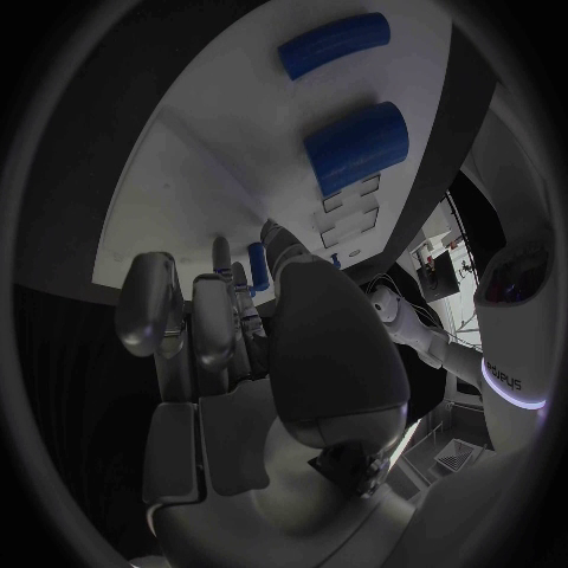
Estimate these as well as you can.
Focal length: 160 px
<question>For my depth test, please say which of pixel 241,172 and pixel 421,253 is the farther object.</question>
<answer>Pixel 421,253</answer>
<question>How much distance separates the camera from pixel 305,179?</question>
<answer>~11.8 cm</answer>
<question>Pick the farther one: pixel 168,176 or pixel 231,168.</question>
<answer>Pixel 231,168</answer>
<question>Along the viewing direction, how far away is pixel 218,148?</question>
<answer>~7.8 cm</answer>
<question>What's the z-distance of pixel 257,146 from the camera?</question>
<answer>~8.5 cm</answer>
<question>Could you tell me how far apart pixel 231,168 and pixel 257,146 really are?</question>
<answer>~2.1 cm</answer>
<question>Tell me the distance between pixel 168,176 and pixel 241,172.</question>
<answer>~4.8 cm</answer>
